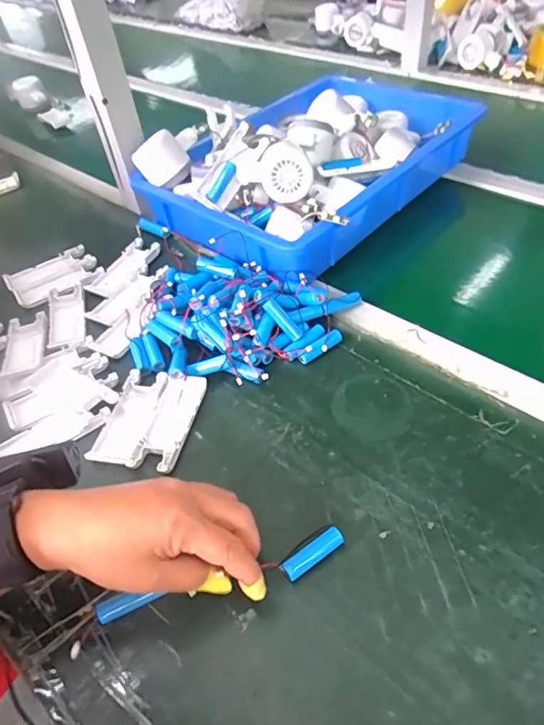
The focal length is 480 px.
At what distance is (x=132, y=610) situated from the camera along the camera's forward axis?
33.7cm

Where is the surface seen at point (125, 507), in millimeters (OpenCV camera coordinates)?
(-89, 89, 293)

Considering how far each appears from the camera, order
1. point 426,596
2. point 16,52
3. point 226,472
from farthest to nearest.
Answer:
point 16,52, point 226,472, point 426,596

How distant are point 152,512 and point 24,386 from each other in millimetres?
274

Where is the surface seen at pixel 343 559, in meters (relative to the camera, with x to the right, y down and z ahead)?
(0.053, 0.147, 0.349)

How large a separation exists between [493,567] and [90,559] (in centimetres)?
27.3

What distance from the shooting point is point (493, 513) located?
0.360 metres

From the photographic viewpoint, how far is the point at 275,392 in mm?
468

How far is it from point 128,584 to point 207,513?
62 millimetres

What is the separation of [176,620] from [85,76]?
0.594m

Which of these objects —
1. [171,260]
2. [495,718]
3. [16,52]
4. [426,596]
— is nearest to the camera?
[495,718]

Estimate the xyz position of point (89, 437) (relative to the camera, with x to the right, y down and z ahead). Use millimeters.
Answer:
(-170, 71, 454)

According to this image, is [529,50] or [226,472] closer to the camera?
[226,472]

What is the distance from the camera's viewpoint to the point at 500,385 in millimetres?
438

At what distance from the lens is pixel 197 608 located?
0.338 metres

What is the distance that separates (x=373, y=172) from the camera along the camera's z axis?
23.55 inches

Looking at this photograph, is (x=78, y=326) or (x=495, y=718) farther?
(x=78, y=326)

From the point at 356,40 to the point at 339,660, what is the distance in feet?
3.983

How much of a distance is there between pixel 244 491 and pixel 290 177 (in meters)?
0.345

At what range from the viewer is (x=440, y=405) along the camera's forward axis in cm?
43.6

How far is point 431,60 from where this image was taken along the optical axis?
0.999 m

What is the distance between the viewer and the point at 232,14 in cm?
125.2

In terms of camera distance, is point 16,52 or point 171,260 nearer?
point 171,260
